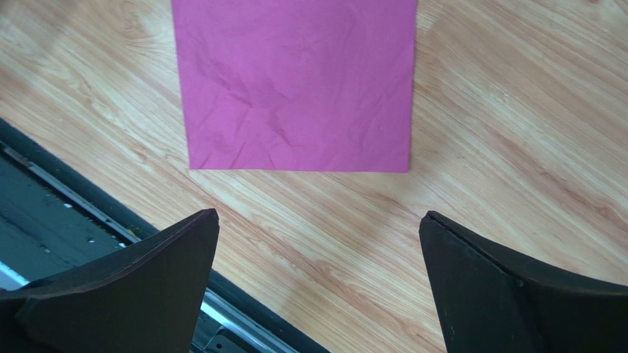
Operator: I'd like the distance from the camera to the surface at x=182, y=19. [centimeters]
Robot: 30.0 centimeters
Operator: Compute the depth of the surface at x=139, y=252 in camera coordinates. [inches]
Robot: 3.9 inches
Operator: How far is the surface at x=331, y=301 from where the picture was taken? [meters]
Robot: 0.338 meters
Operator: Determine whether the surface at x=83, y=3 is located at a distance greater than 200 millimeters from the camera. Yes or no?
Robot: yes
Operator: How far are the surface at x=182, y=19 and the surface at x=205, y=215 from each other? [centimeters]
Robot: 23.0 centimeters
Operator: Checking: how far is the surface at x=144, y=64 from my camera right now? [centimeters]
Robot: 31.8 centimeters
